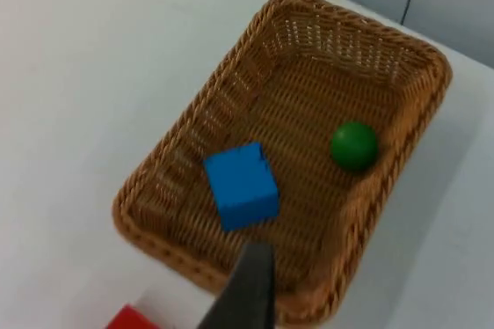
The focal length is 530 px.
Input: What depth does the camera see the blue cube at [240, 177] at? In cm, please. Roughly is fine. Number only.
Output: 43
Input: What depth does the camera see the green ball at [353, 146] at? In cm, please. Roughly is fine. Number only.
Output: 47
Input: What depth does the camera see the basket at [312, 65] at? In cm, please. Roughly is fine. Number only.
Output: 56
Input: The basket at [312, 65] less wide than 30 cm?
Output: Yes
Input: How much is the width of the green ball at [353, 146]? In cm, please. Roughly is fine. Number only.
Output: 4
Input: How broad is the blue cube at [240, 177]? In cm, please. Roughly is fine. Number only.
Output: 5
